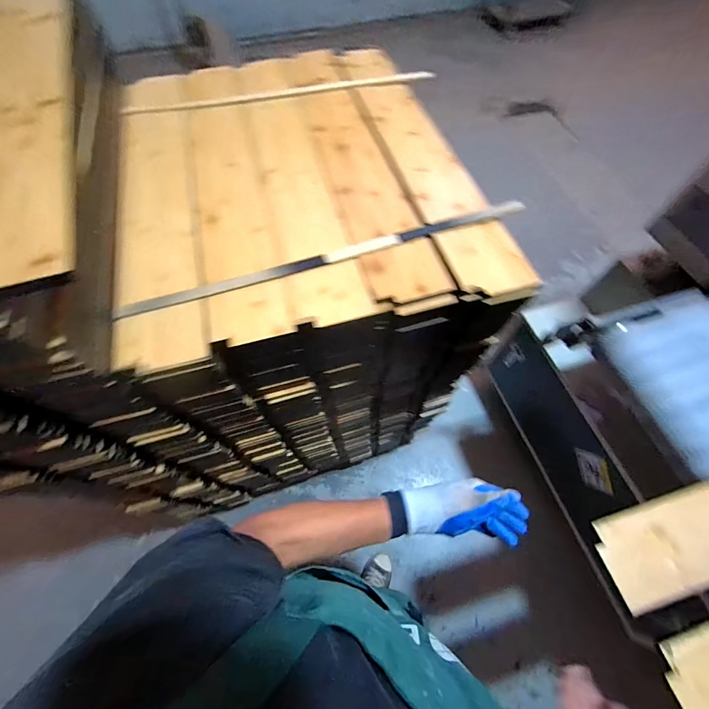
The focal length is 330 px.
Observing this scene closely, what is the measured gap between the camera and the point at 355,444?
1.10 meters

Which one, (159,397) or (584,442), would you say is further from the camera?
(584,442)

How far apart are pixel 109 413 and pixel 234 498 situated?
829 mm

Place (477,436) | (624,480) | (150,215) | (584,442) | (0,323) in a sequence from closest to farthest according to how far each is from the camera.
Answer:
(0,323), (150,215), (624,480), (584,442), (477,436)

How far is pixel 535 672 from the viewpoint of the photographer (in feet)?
3.69

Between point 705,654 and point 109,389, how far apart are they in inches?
34.19

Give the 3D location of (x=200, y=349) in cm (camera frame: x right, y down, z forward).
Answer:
(-20.1, -0.6, 43.5)

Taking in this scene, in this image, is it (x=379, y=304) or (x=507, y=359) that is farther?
(x=507, y=359)

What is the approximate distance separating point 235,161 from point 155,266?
261 millimetres

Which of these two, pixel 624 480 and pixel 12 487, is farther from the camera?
pixel 624 480

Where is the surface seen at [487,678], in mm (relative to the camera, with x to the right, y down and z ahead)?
(483, 1175, 1214)

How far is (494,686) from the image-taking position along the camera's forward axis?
3.831 ft

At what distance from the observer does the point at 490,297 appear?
18.57 inches

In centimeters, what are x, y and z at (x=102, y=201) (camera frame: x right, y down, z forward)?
(-38.2, -23.2, 50.8)

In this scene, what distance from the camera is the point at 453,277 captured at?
479 mm

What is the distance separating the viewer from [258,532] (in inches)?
14.84

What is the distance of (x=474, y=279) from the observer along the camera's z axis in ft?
1.57

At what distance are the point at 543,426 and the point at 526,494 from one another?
1.156ft

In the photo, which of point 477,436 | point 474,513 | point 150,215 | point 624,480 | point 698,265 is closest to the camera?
point 474,513

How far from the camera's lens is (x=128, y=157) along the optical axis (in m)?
0.60

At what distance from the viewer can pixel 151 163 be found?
59.6 centimetres

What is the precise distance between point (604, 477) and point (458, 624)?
74.5 centimetres

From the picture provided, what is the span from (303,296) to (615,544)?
59.9 cm
